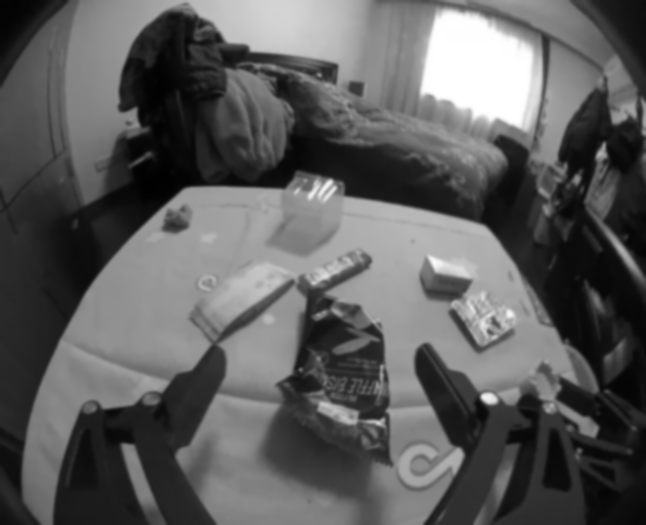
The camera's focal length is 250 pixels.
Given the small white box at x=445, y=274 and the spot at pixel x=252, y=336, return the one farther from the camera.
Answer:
the small white box at x=445, y=274
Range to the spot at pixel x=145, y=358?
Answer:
15.4 cm
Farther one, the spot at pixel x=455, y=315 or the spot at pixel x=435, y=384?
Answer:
the spot at pixel x=455, y=315
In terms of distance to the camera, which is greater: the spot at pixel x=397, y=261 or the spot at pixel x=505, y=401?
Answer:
the spot at pixel x=397, y=261
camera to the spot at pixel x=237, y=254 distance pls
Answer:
25.7 cm
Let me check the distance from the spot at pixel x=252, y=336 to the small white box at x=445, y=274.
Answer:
19.2 cm
